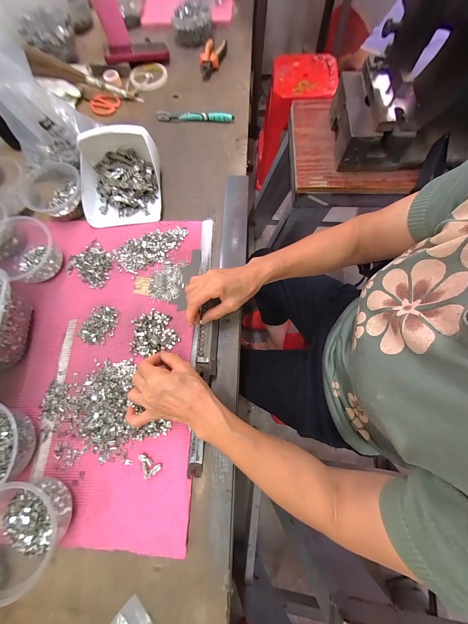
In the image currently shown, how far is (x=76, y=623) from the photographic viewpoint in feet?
0.92

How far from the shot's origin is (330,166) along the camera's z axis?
0.53 metres

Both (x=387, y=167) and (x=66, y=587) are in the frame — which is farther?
(x=387, y=167)

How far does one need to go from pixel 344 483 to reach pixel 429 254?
279mm

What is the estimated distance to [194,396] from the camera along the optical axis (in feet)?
0.94

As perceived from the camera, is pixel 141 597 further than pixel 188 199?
No

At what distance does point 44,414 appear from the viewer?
345 millimetres

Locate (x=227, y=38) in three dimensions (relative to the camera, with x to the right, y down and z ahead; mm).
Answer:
(-20, -782, 632)

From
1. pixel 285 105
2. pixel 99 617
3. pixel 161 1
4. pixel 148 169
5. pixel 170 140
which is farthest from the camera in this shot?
pixel 285 105

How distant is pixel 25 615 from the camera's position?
0.939 ft

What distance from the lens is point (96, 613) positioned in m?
0.28

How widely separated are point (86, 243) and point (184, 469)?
1.440ft

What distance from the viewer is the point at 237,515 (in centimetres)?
87.7

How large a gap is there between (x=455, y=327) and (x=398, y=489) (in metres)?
0.17

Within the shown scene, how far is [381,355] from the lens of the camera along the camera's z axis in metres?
0.27

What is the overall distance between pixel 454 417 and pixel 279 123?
1.33m

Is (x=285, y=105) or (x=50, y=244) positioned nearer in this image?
(x=50, y=244)

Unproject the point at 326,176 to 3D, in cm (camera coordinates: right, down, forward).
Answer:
(21.6, -31.8, 51.8)

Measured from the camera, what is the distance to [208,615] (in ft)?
0.91

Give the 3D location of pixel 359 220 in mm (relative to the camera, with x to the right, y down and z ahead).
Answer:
(210, -153, 370)

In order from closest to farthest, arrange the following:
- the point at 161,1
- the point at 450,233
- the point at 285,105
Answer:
the point at 450,233 → the point at 161,1 → the point at 285,105

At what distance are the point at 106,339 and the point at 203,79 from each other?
70.5 cm

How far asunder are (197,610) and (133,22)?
4.332ft
